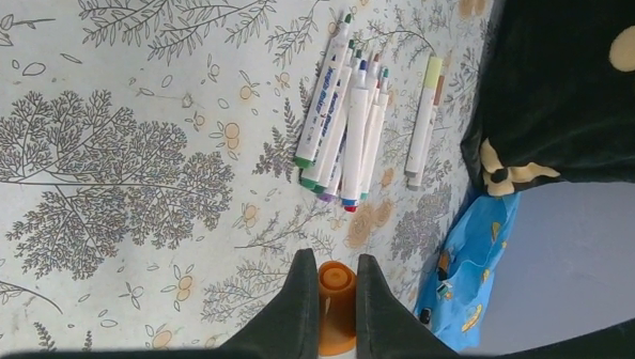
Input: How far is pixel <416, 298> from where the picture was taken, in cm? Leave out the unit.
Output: 61.5
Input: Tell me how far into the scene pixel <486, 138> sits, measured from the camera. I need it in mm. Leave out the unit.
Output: 586
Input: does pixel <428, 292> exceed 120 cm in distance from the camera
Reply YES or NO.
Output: NO
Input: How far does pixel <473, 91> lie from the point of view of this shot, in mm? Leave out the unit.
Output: 567
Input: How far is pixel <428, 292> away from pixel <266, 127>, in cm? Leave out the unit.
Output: 40.8
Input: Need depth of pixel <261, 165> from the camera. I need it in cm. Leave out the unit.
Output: 30.6
